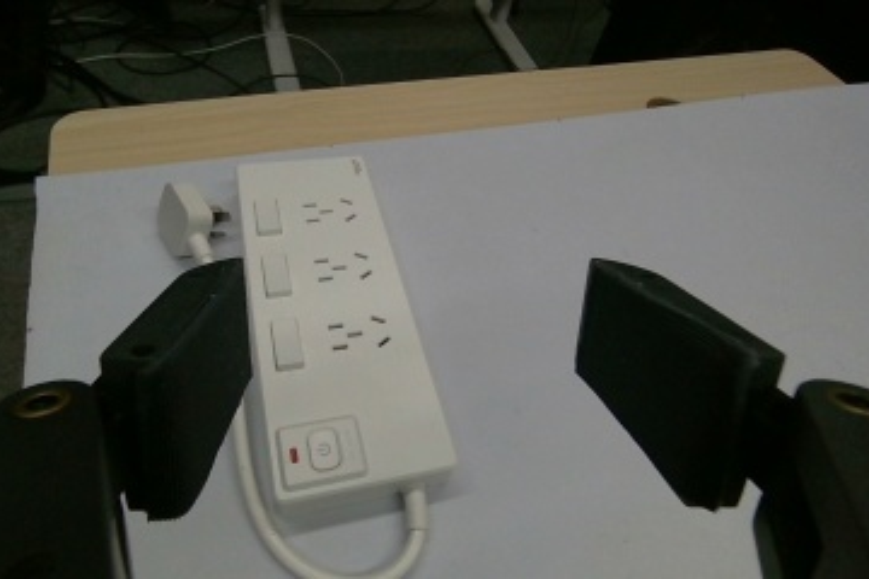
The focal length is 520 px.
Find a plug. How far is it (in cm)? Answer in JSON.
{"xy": [187, 218], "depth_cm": 29.6}
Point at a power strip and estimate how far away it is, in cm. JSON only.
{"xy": [351, 440], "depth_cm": 23.9}
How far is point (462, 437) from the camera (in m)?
0.27
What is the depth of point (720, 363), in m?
0.07
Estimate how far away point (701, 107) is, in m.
0.47
